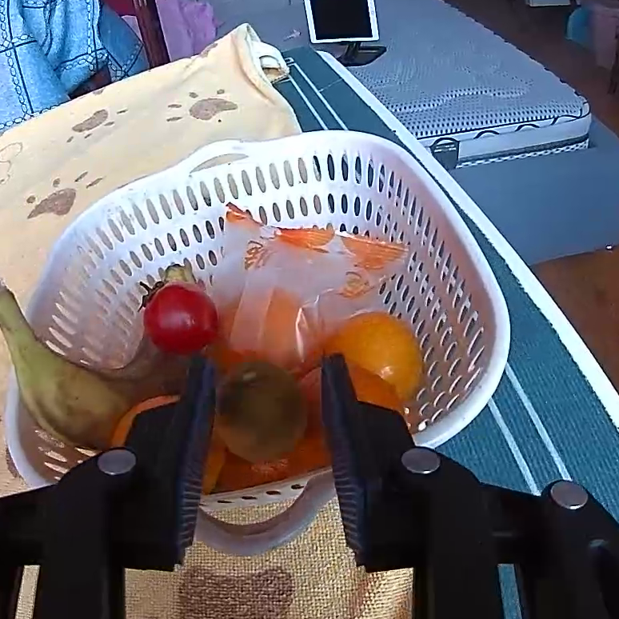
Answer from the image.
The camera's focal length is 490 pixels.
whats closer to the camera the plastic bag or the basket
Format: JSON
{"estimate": "plastic bag"}
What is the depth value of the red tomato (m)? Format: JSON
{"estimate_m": 0.189}
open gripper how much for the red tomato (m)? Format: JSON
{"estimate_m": 0.030}
